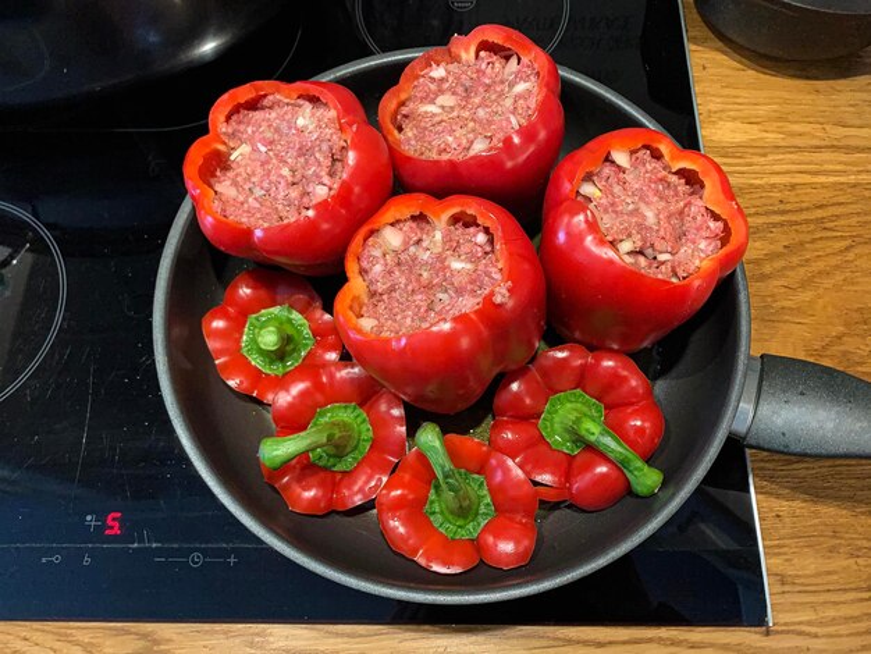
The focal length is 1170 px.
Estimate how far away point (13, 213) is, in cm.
63.4
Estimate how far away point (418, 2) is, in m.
0.673
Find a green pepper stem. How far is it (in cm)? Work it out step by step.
Location: (592, 430)
Edge pixels: (548, 402), (658, 487)
Size in the image = sqrt((658 - 548)^2 + (487 - 402)^2) = 139 px
Real size ≈ 6.3 cm
Distance = focal length * real size / size in the image = 1170 * 6.3 / 139 = 53.0 cm
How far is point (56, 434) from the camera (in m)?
0.586
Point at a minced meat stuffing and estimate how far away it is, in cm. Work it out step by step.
Location: (426, 274)
Edge pixels: (369, 291), (494, 255)
Size in the image = sqrt((494 - 369)^2 + (291 - 255)^2) = 130 px
Real size ≈ 5.8 cm
Distance = focal length * real size / size in the image = 1170 * 5.8 / 130 = 52.2 cm
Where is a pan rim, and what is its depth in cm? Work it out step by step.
Location: (394, 587)
Edge pixels: (160, 375), (728, 429)
Size in the image = sqrt((728 - 160)^2 + (429 - 375)^2) = 571 px
Real size ≈ 25.0 cm
Distance = focal length * real size / size in the image = 1170 * 25.0 / 571 = 51.2 cm
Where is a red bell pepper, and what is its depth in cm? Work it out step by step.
Location: (601, 270)
Edge pixels: (576, 340), (685, 150)
Size in the image = sqrt((685 - 576)^2 + (340 - 150)^2) = 219 px
Real size ≈ 9.7 cm
Distance = focal length * real size / size in the image = 1170 * 9.7 / 219 = 51.8 cm
